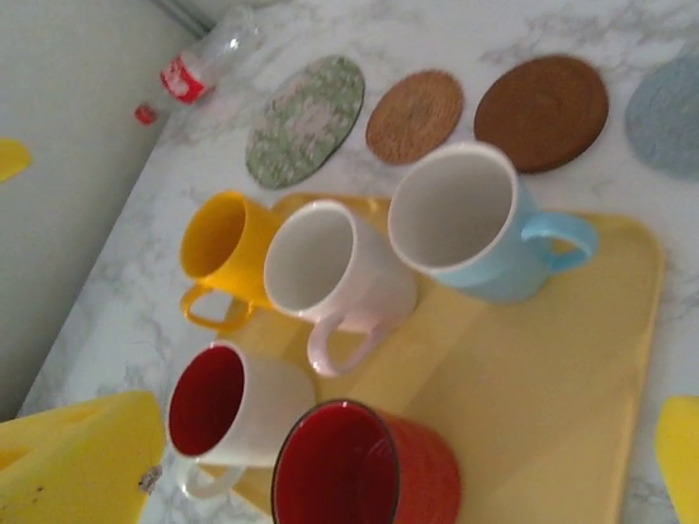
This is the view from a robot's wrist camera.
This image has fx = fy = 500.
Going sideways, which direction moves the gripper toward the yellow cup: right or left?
Left.
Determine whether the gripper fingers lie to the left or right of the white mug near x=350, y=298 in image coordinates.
Right.
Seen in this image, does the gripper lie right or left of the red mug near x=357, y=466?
Right.
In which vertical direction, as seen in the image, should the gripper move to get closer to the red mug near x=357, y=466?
Down.
